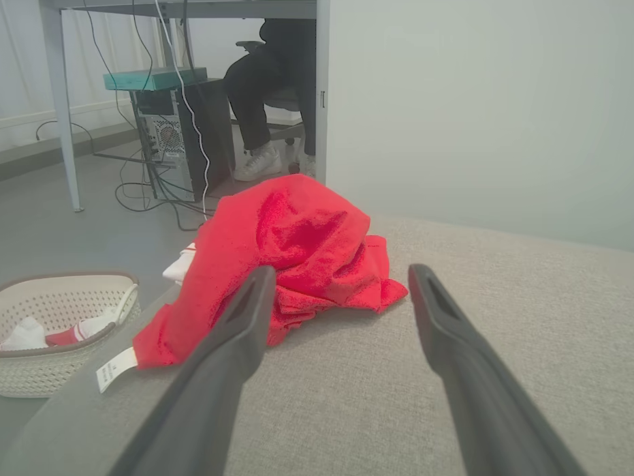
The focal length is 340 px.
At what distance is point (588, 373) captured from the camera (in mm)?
237

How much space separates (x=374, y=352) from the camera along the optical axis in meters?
0.268

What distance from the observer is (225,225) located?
0.242m

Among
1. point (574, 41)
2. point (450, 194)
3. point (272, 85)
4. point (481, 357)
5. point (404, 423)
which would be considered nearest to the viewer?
point (481, 357)

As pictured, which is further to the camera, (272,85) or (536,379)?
(272,85)

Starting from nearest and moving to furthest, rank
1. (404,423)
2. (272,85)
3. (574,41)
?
(404,423) → (574,41) → (272,85)

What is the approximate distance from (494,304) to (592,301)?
0.101 m

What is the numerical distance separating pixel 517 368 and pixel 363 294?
0.130 meters

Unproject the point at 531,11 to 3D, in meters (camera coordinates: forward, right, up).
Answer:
(0.524, 0.367, 0.389)

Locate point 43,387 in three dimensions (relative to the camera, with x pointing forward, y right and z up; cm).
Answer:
(67.8, -52.8, -28.8)

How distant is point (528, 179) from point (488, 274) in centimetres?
42.9

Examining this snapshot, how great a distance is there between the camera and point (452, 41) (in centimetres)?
59.1

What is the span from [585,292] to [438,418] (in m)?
0.223

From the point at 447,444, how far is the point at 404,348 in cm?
7.6

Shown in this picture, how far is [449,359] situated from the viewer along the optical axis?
7.3 cm

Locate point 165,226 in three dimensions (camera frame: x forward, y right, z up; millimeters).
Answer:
(1324, -574, 46)

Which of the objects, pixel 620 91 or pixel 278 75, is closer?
pixel 620 91

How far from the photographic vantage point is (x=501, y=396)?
0.202ft

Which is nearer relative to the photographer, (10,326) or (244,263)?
(244,263)

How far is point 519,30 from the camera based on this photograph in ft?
1.782

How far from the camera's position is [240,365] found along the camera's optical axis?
0.081 m

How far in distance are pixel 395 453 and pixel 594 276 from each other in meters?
0.305

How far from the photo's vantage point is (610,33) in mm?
497
